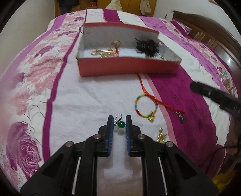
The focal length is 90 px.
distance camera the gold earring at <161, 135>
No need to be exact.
approx. 13 centimetres
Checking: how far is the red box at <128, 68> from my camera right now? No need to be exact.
approx. 19 centimetres
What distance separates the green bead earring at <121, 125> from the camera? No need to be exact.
approx. 12 centimetres
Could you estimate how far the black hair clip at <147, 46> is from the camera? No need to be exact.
approx. 27 centimetres
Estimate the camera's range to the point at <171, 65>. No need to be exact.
approx. 21 centimetres
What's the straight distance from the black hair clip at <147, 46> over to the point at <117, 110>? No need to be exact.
approx. 24 centimetres
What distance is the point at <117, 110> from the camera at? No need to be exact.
approx. 15 centimetres
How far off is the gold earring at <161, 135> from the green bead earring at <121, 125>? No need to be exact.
approx. 7 centimetres
